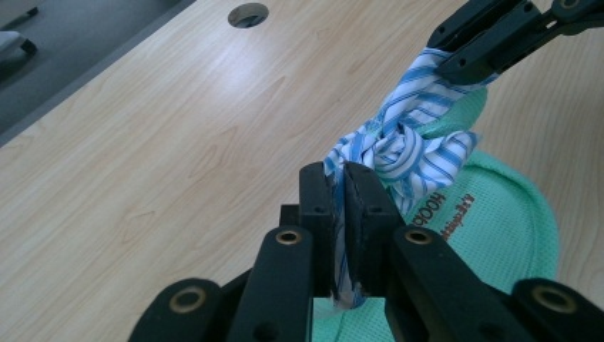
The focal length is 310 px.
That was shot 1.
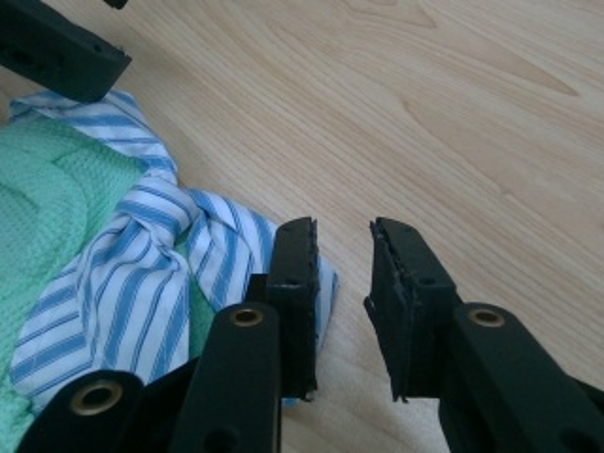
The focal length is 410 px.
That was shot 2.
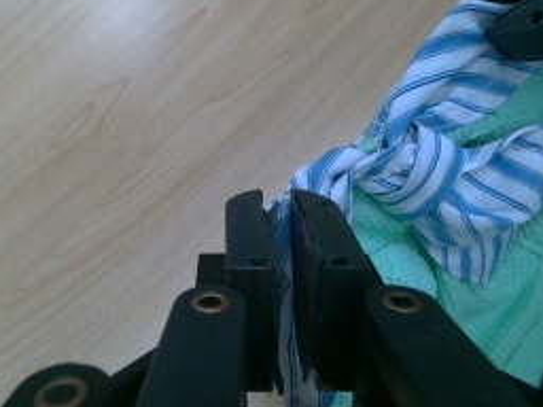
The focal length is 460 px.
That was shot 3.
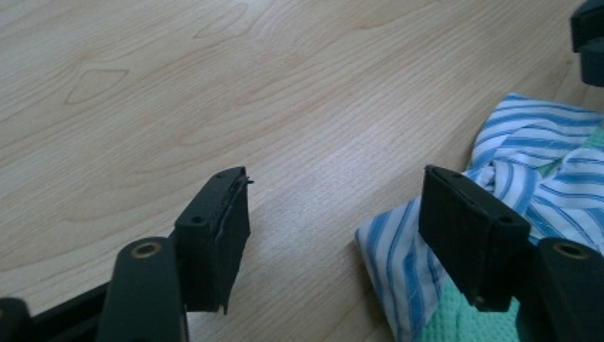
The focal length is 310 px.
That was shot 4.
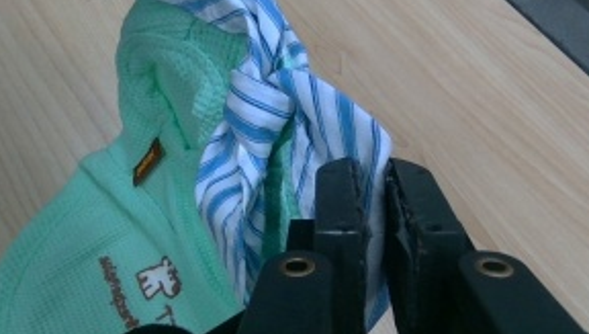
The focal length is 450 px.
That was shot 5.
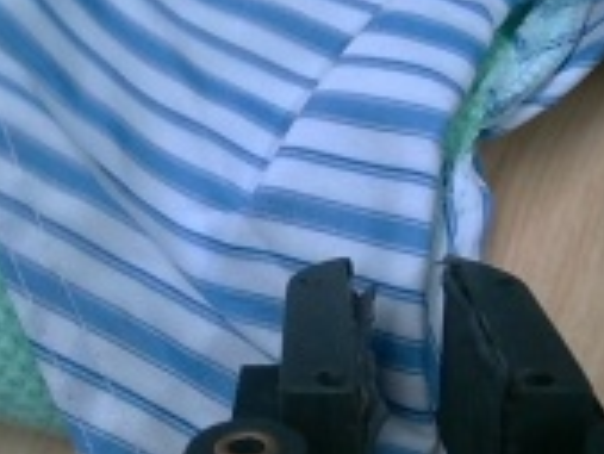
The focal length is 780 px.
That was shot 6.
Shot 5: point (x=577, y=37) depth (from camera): 1.20 metres
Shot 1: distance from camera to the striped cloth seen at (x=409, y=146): 0.12 metres
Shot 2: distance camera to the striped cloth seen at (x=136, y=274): 0.13 metres
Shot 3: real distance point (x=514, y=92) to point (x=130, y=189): 0.17 metres
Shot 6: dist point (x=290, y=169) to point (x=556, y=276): 0.05 metres
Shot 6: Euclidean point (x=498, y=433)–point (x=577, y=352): 0.06 metres
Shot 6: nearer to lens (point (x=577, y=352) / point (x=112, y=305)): point (x=112, y=305)
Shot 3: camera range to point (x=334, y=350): 0.08 metres
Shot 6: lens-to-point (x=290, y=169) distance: 0.10 metres
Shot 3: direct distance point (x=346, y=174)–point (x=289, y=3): 0.23 metres
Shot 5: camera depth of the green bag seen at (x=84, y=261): 0.25 metres
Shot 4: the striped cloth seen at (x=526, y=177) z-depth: 0.12 metres
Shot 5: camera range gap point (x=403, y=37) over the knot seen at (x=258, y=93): 0.25 metres
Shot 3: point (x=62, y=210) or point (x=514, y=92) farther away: point (x=62, y=210)
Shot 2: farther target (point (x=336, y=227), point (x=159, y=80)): point (x=159, y=80)
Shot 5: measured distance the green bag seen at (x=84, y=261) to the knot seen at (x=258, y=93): 0.19 metres
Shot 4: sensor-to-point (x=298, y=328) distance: 0.12 metres
